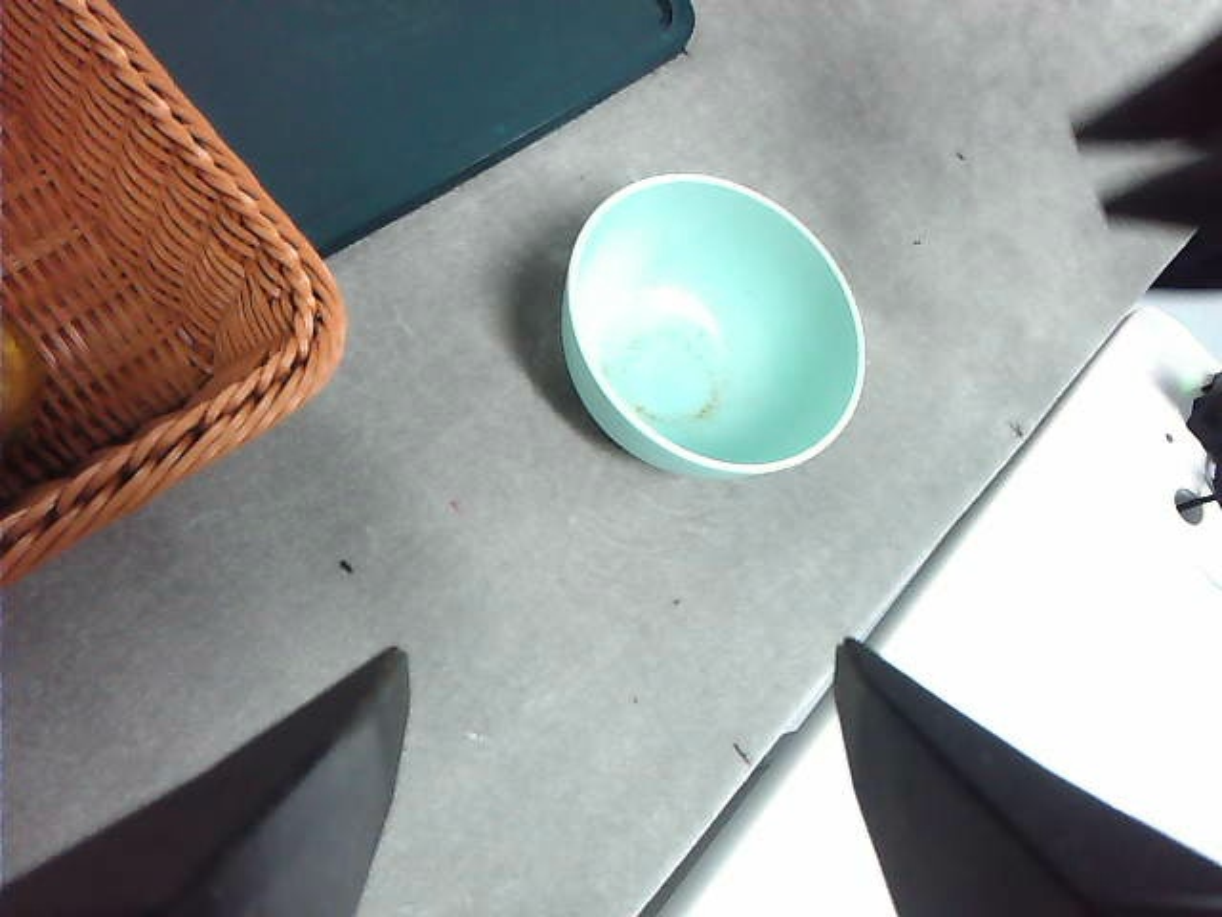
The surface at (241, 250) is 5.4 cm above the tabletop.
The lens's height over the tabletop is 30.7 cm.
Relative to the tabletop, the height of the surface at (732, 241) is 3.4 cm.
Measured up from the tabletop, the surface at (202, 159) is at 6.5 cm.
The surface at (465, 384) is 0.0 cm above the tabletop.
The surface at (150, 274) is 1.7 cm above the tabletop.
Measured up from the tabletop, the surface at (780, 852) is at 0.0 cm.
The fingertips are 18.9 cm off the tabletop.
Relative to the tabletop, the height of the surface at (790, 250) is 4.6 cm.
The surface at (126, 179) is 3.8 cm above the tabletop.
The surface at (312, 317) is 6.4 cm above the tabletop.
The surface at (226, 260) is 4.6 cm above the tabletop.
